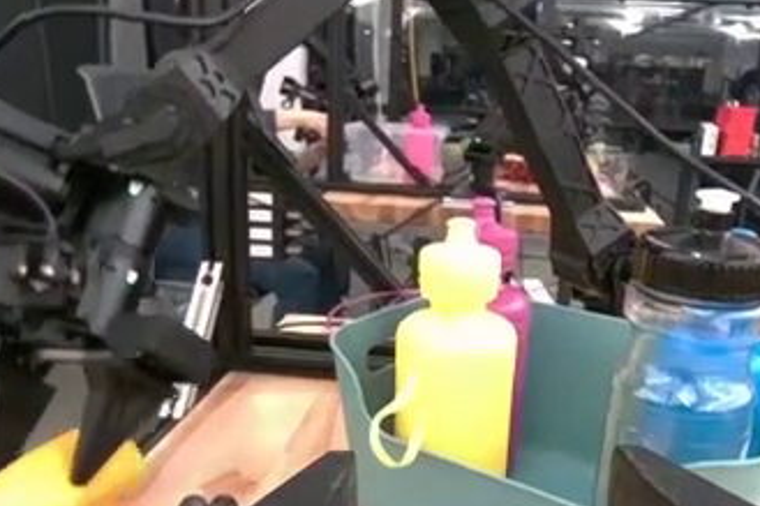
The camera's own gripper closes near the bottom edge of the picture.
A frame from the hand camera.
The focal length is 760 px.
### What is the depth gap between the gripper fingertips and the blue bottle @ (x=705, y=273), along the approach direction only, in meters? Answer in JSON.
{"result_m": 0.227}

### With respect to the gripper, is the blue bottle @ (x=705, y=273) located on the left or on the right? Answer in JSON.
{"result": "right"}

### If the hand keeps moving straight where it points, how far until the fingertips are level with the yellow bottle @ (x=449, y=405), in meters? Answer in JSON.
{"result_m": 0.301}

